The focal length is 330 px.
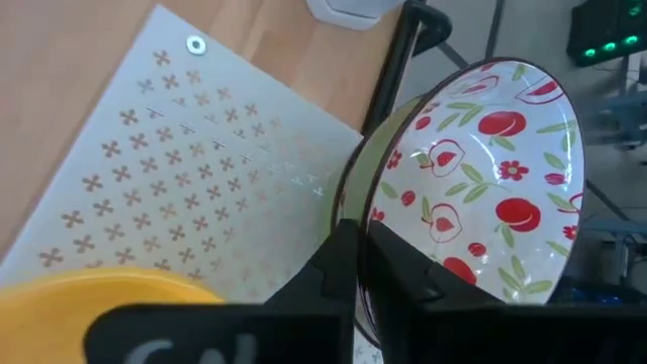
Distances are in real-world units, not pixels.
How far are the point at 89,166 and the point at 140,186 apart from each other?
2.2 cm

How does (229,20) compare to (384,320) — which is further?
(229,20)

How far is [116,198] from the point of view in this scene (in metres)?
0.153

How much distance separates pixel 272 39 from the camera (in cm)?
36.1

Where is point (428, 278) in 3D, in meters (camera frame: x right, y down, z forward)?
(0.022, 0.019, 0.065)

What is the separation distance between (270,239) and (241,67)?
0.345ft

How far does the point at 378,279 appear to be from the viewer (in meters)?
0.074

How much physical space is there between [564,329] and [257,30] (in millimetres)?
376

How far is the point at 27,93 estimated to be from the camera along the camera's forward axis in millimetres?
238

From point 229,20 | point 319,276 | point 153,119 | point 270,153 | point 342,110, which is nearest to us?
point 319,276

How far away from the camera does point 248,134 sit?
0.647ft

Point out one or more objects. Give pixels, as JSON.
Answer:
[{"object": "fruit-patterned bowl", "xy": [485, 182]}]

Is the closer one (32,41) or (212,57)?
(212,57)

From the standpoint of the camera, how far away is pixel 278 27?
1.203 ft

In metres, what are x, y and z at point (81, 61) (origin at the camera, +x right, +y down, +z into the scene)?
(-0.190, -0.097, 0.258)

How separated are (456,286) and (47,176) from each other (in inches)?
11.48

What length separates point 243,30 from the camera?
341mm

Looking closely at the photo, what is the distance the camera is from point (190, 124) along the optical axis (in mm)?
174
